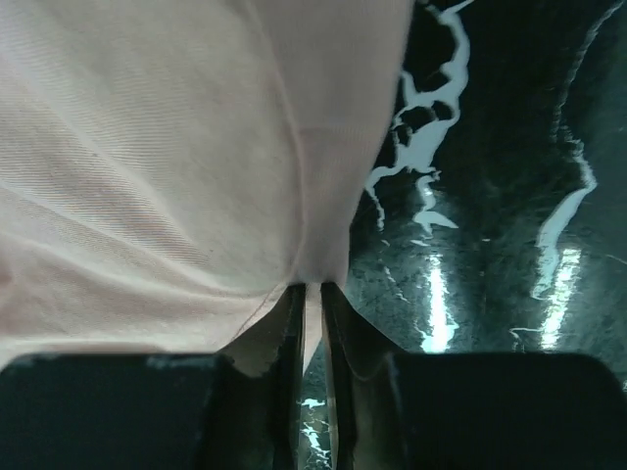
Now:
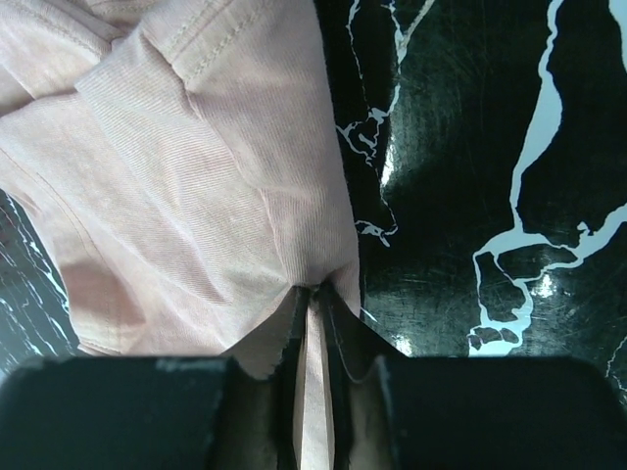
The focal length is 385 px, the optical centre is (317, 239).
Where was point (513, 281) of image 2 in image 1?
[441, 17]
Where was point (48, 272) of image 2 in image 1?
out of view
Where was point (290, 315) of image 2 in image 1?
on the gripper
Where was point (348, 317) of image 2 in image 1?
on the gripper
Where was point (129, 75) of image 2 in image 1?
out of view
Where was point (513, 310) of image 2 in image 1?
[444, 68]
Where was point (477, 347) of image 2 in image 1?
[406, 142]
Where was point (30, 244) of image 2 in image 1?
out of view
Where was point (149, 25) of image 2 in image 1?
out of view
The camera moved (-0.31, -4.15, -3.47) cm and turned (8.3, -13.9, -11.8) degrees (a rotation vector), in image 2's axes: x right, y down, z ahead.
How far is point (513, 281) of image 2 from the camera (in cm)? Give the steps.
Same point in image 1: (441, 17)
Lens distortion: small
With the camera's turn undone = (441, 17) rotated by (-8.3, 13.9, 11.8) degrees = (583, 104)
Disparity in y = 104 - 281 = -177 px
Pixels from centre = 104 - 239 = -135 px
Depth = (focal length · move down - pixels from centre · move ahead) / disparity = (385 · (-4.15) - (-135) · (-3.47)) / (-177) = (-1597.75 - 468.45) / (-177) = -2066.2 / (-177) = 11.7 cm
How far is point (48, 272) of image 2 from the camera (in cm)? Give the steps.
Same point in image 1: out of view, so can't triangulate
Estimated depth ≈ 29.6 cm
